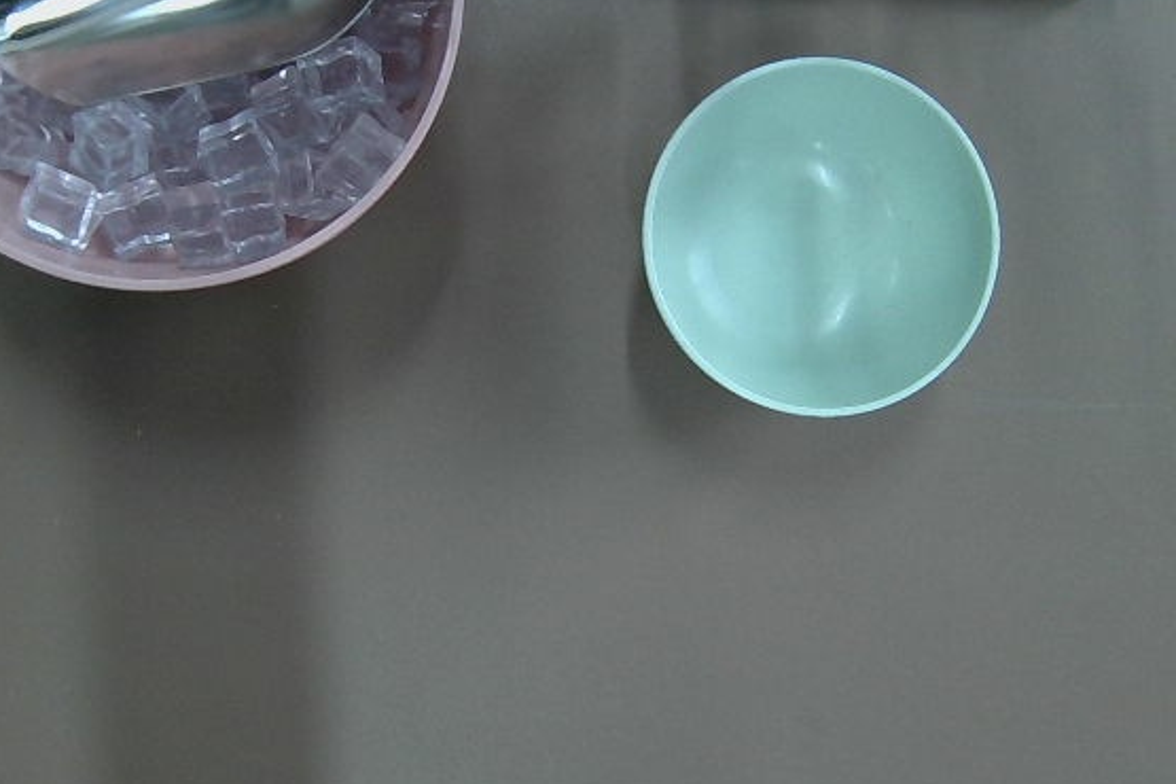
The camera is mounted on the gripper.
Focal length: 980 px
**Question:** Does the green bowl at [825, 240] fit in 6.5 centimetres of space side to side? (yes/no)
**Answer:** no

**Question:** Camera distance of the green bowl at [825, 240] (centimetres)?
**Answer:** 41.6 centimetres

